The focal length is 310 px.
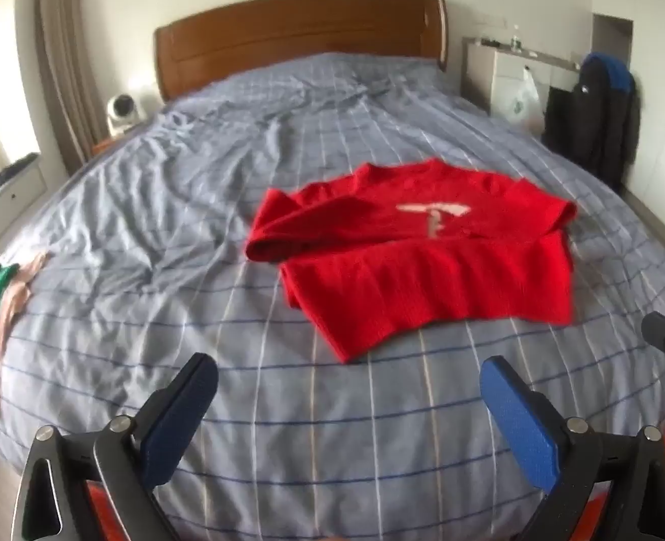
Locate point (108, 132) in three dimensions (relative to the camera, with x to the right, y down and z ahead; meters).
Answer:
(-1.700, -1.020, 1.726)

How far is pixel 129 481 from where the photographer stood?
0.045m

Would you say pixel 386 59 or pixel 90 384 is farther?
pixel 386 59

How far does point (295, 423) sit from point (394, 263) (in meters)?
0.179

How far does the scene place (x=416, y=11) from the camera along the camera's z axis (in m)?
1.307

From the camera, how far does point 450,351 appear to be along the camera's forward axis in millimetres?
259

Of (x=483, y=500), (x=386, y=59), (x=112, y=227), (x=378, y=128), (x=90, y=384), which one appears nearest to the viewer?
(x=483, y=500)

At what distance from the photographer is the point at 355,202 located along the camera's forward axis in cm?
41.9

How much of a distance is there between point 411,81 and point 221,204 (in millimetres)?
1209

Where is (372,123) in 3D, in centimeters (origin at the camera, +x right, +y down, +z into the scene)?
(10.5, -39.3, 76.9)

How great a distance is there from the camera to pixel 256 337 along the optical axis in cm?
28.7

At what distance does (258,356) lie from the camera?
0.273 m

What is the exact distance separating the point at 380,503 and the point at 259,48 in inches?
77.19

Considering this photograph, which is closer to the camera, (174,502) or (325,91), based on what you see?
(174,502)

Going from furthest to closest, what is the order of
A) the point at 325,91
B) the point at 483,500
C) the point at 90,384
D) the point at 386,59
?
the point at 386,59 > the point at 325,91 > the point at 90,384 > the point at 483,500

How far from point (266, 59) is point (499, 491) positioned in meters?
1.961

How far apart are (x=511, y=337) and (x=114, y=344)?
422 millimetres

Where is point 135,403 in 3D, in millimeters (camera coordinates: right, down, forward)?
(-190, 127, 237)

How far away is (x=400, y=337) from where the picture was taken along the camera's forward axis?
27.4cm

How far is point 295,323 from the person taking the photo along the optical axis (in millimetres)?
300

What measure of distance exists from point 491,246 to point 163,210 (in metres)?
0.523

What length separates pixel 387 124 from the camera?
29.67 inches
